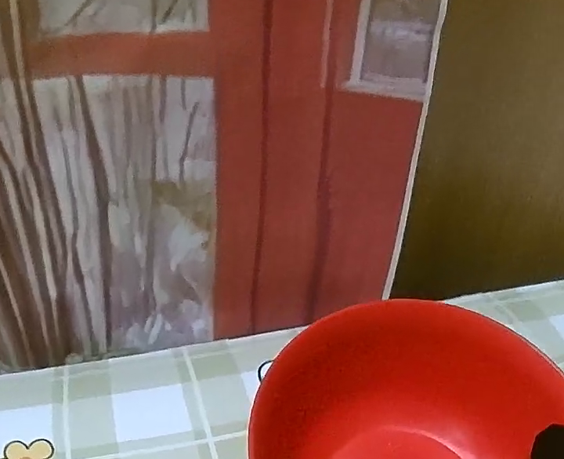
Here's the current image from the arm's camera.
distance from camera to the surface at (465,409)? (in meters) 0.196
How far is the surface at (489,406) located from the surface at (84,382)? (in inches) 7.4
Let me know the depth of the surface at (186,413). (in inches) 10.1
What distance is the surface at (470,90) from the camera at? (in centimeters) 27.2
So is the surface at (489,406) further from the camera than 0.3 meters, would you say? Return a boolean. False
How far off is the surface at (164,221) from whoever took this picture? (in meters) 0.274
